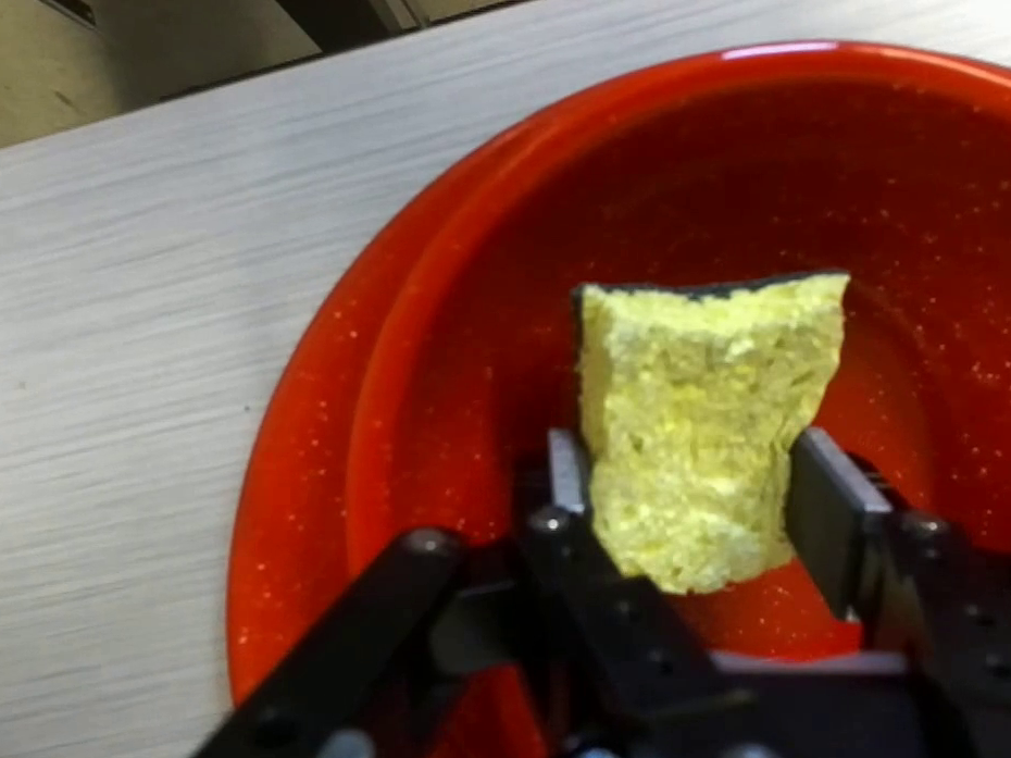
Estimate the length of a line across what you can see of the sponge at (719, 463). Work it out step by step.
Real size ≈ 6.0 cm
Endpoints: (711, 293), (725, 588)
Size in the image = √((725 − 711)² + (588 − 293)²) = 295 px
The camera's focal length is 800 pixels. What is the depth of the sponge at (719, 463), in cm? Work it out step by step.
Depth = focal length × real size / size in the image = 800 × 6.0 / 295 = 16.3 cm
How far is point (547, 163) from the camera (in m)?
0.16
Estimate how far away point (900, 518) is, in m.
0.13
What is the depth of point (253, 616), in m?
0.19
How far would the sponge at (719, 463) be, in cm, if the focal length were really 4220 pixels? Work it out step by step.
Depth = focal length × real size / size in the image = 4220 × 6.0 / 295 = 85.8 cm
